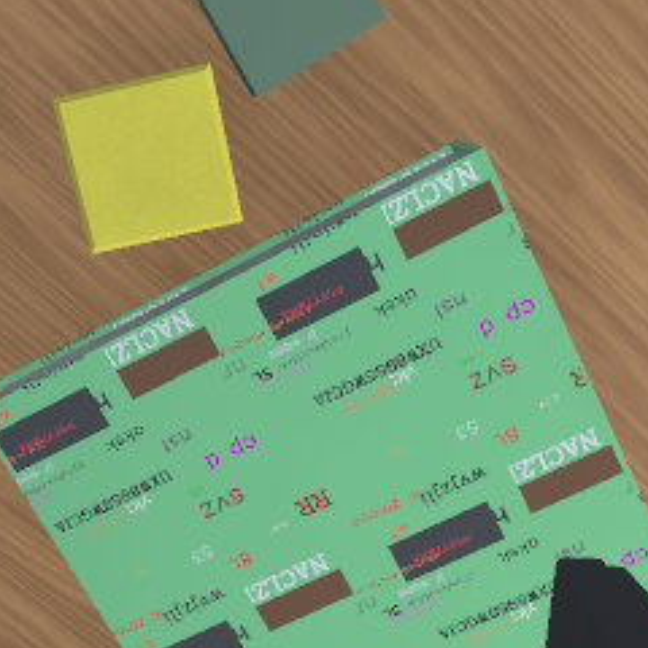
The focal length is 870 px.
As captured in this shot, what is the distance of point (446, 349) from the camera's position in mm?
190

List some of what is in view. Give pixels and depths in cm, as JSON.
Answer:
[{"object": "block", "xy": [149, 157], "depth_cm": 16.2}, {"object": "book", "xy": [355, 546], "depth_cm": 20.0}]

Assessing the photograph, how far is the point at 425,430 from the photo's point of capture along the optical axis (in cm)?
19.5

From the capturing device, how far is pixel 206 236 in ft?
0.648

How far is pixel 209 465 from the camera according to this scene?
0.626ft

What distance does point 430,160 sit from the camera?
19.9 centimetres

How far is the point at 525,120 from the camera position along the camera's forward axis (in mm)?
200
